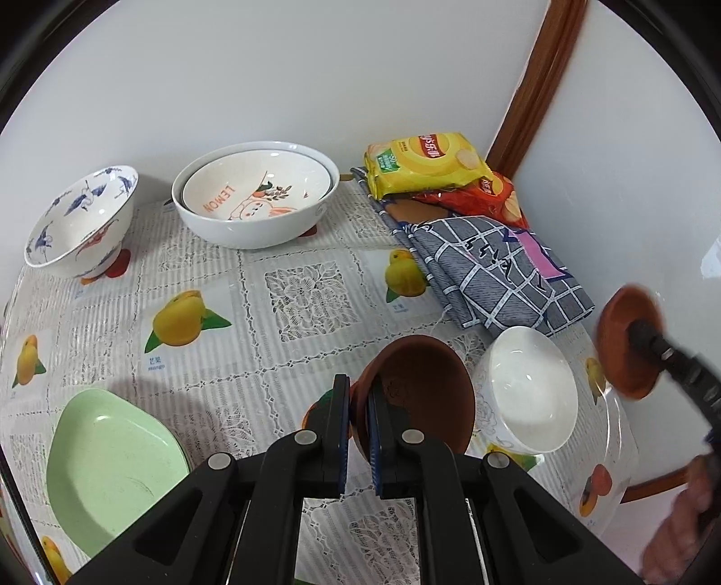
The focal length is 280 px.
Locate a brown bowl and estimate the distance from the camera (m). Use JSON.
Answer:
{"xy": [419, 396], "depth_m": 0.130}

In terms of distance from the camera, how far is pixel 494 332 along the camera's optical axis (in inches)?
10.35

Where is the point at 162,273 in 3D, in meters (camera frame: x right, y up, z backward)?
(-0.211, 0.044, -0.248)

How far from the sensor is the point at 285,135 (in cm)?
33.9

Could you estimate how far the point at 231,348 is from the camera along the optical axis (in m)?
0.225

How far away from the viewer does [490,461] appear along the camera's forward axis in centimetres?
6.3

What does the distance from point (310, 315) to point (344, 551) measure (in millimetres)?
213

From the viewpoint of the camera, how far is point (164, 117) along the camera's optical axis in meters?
0.227

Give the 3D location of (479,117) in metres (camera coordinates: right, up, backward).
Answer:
(0.252, 0.401, -0.419)

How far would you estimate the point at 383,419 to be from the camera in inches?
3.35

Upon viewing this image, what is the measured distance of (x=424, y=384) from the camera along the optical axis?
0.426 feet

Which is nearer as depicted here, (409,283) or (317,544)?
(317,544)

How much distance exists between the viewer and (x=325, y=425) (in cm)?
8.2

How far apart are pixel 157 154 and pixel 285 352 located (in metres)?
0.334

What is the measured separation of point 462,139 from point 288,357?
0.386 meters

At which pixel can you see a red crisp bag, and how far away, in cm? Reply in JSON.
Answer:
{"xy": [487, 198], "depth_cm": 37.3}

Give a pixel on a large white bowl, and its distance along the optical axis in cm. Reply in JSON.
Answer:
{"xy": [253, 221], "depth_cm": 22.2}

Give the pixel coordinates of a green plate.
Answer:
[108, 468]

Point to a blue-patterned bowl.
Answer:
(77, 221)

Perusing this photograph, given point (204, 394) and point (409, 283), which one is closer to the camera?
point (204, 394)

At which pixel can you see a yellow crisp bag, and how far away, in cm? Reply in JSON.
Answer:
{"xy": [424, 162], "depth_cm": 33.9}

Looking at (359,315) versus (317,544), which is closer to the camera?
(317,544)

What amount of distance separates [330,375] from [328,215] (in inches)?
8.59
